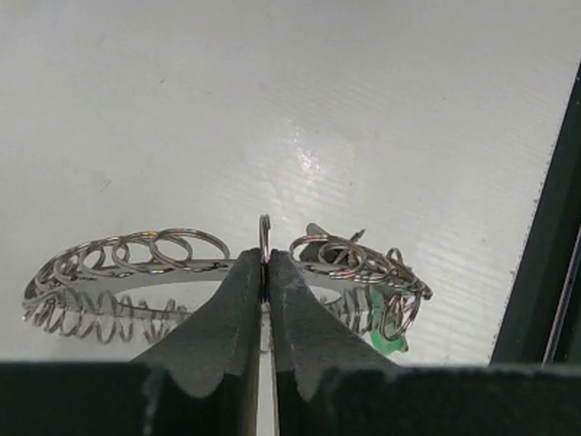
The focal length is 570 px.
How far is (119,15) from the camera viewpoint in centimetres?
32.0

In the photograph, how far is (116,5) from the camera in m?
0.321

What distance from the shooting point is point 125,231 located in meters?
0.296

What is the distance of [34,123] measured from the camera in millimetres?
301

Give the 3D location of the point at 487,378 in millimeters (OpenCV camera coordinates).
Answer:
(12, 10, 34)

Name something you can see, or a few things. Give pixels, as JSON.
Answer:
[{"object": "keyring", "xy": [116, 264]}]

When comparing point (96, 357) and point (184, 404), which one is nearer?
point (184, 404)

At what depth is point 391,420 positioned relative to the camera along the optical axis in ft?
0.107

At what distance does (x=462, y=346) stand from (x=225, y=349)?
250 millimetres

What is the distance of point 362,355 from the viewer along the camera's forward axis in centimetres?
8.2

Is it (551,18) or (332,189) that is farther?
(551,18)

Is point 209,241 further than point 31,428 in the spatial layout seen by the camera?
Yes

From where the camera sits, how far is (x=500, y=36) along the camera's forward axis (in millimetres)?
348

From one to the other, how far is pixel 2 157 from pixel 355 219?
0.632 ft

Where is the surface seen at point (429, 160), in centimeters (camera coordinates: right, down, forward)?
(7.9, -3.3, 32.6)

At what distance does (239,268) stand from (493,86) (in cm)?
26.8

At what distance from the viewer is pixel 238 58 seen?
32.4 cm

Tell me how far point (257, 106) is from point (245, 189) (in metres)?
0.049
